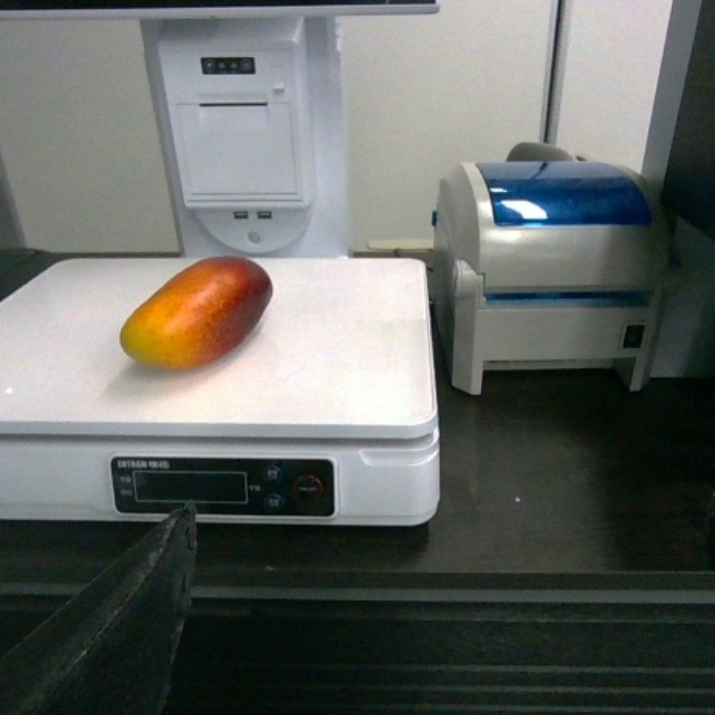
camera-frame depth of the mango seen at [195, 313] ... 38.9 centimetres
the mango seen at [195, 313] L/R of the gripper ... left
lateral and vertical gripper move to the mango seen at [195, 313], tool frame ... 13.1 centimetres to the left, 8.6 centimetres down
